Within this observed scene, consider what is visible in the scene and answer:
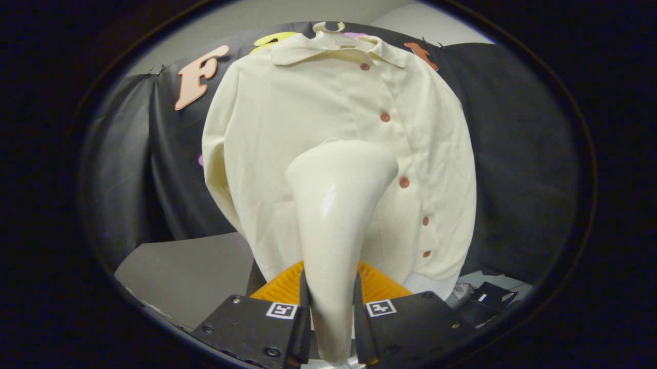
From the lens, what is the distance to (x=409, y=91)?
19.7 centimetres

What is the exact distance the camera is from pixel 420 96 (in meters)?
0.202

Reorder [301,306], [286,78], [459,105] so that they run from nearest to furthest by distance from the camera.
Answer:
1. [301,306]
2. [286,78]
3. [459,105]

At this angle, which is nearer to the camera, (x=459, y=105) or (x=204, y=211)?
(x=459, y=105)

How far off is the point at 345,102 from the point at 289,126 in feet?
0.249

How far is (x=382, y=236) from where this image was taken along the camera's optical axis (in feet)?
0.653

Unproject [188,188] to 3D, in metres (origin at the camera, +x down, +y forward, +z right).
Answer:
(-0.012, 0.453, -0.528)

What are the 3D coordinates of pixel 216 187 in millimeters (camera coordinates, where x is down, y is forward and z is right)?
(-5, 170, -141)

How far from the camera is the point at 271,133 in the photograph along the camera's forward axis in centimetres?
17.0

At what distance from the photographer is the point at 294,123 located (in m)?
0.172

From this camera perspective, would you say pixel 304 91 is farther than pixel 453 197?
No

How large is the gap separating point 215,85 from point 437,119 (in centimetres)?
66.8

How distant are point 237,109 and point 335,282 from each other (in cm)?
22.9

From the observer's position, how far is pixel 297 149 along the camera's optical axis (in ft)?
0.578

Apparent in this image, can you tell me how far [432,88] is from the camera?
0.700 ft

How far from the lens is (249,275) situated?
19.4cm

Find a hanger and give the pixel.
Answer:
(325, 35)

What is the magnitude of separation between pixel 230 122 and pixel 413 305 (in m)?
0.252
